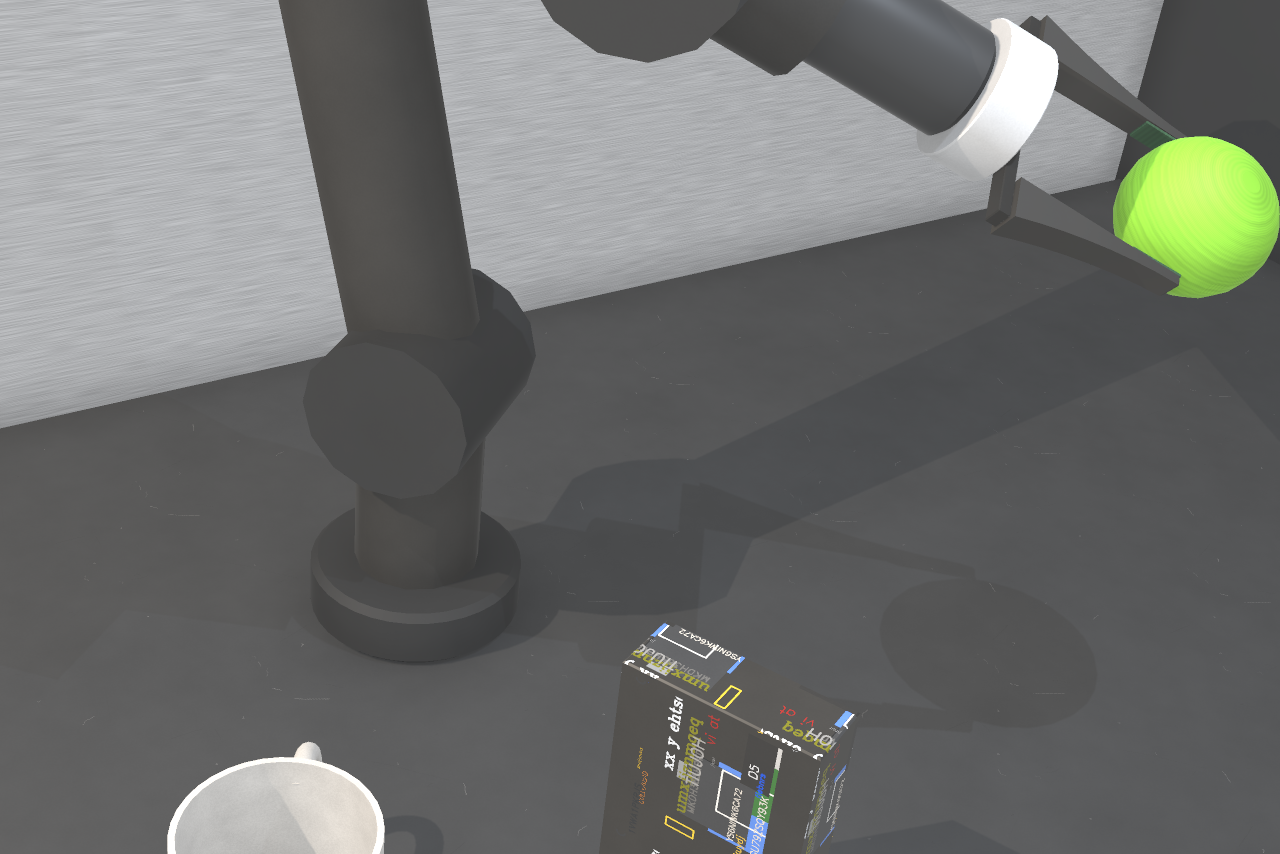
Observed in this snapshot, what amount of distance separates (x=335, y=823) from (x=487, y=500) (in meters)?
0.348

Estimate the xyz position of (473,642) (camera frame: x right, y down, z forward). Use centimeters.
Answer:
(-9.4, 12.1, 95.0)

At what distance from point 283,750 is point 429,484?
0.158 metres

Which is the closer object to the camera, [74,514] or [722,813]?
[722,813]

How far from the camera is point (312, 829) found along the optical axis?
77.3 cm

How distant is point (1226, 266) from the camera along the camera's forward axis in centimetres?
71.3

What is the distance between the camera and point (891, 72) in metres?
0.676

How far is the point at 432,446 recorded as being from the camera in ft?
2.850

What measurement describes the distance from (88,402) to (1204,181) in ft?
2.441

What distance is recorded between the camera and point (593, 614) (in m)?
0.998

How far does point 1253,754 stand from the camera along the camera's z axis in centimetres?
95.2

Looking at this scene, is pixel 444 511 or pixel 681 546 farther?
pixel 681 546

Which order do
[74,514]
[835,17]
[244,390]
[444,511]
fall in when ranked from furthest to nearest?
[244,390]
[74,514]
[444,511]
[835,17]

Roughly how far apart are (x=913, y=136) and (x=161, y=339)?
0.669m

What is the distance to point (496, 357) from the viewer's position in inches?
35.20

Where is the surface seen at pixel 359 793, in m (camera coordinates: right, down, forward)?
(-0.123, 0.161, 0.743)

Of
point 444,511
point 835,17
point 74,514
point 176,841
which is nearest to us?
point 835,17

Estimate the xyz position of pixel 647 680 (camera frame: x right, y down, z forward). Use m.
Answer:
(0.003, 0.106, 0.709)

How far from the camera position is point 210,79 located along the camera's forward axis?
106.3 cm

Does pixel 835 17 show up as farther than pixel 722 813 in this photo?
No

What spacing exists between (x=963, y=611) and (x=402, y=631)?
0.346 meters

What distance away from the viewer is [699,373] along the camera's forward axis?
124.7 cm

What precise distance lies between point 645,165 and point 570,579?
406 millimetres
